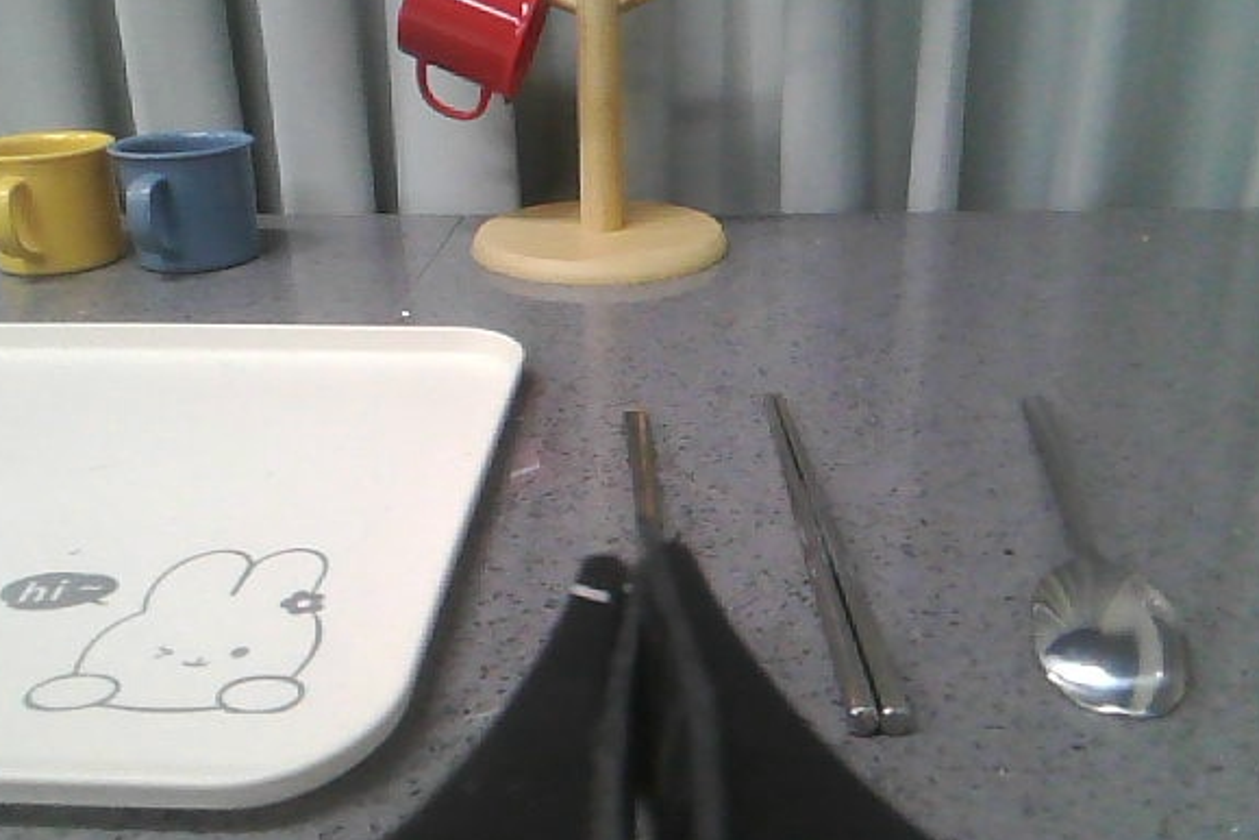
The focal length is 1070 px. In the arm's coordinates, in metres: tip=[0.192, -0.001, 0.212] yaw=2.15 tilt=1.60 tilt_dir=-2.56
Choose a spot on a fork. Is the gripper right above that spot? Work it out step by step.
Fork: at (640, 462)
Spot straight below the gripper: below the picture
Gap right in the picture ≈ -0.003 m
Gap up in the picture ≈ 0.239 m
Picture right, in the arm's axes = (cos(yaw), sin(yaw)) = (cos(2.15), sin(2.15)) = (-0.547, 0.837)
Picture up, in the arm's axes = (-sin(yaw), cos(yaw)) = (-0.837, -0.547)
Move = gap right × picture right + gap up × picture up = -0.003 × (-0.547, 0.837) + 0.239 × (-0.837, -0.547) = (-0.198, -0.133) m
Goal = tip + move = (0.192, -0.001) + (-0.198, -0.133) = (-0.006, -0.134) m
Length of the move = √((-0.198)² + (-0.133)²) = 0.239 m
Lined up (within 0.02 m)? 0.239 ≥ 0.02, so no
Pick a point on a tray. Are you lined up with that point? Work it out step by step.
Tray: at (175, 497)
Spot straight below the gripper: below the picture
Gap right in the picture ≈ -0.156 m
Gap up in the picture ≈ 0.217 m
Picture right, in the arm's axes = (cos(yaw), sin(yaw)) = (cos(2.15), sin(2.15)) = (-0.547, 0.837)
Picture up, in the arm's axes = (-sin(yaw), cos(yaw)) = (-0.837, -0.547)
Move = gap right × picture right + gap up × picture up = -0.156 × (-0.547, 0.837) + 0.217 × (-0.837, -0.547) = (-0.096, -0.249) m
Goal = tip + move = (0.192, -0.001) + (-0.096, -0.249) = (0.096, -0.250) m
Length of the move = √((-0.096)² + (-0.249)²) = 0.267 m
Lined up (within 0.02 m)? 0.267 ≥ 0.02, so no
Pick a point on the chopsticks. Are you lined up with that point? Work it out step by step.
Chopsticks: at (825, 562)
Spot straight below the gripper: below the picture
Gap right in the picture ≈ 0.050 m
Gap up in the picture ≈ 0.172 m
Picture right, in the arm's axes = (cos(yaw), sin(yaw)) = (cos(2.15), sin(2.15)) = (-0.547, 0.837)
Picture up, in the arm's axes = (-sin(yaw), cos(yaw)) = (-0.837, -0.547)
Move = gap right × picture right + gap up × picture up = 0.050 × (-0.547, 0.837) + 0.172 × (-0.837, -0.547) = (-0.171, -0.052) m
Goal = tip + move = (0.192, -0.001) + (-0.171, -0.052) = (0.021, -0.053) m
Length of the move = √((-0.171)² + (-0.052)²) = 0.179 m
Lined up (within 0.02 m)? 0.179 ≥ 0.02, so no
